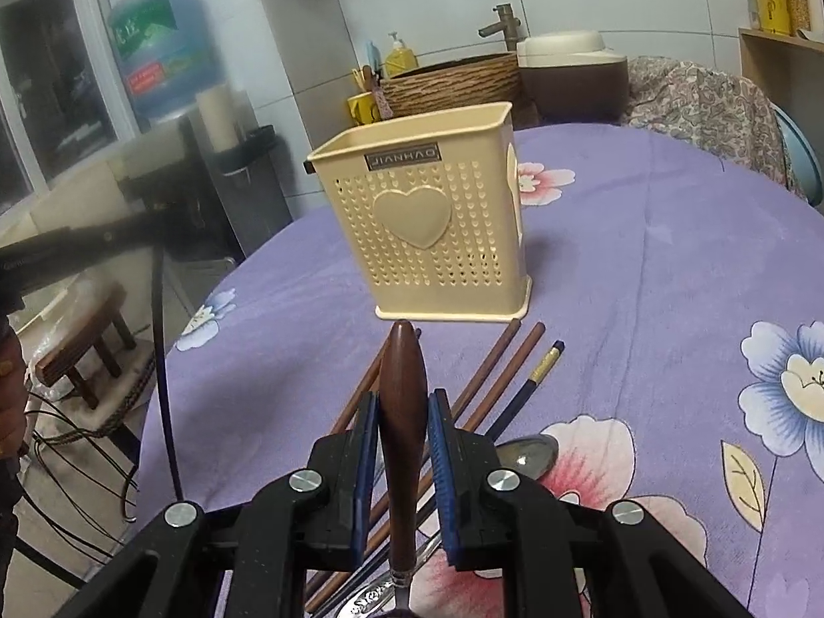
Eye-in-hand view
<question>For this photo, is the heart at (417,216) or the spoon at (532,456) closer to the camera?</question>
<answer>spoon</answer>
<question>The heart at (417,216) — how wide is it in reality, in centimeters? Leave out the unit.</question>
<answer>5.2</answer>
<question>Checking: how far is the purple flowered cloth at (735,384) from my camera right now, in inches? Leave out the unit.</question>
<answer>7.7</answer>
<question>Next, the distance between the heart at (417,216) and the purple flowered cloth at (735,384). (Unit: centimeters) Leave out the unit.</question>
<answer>24.8</answer>
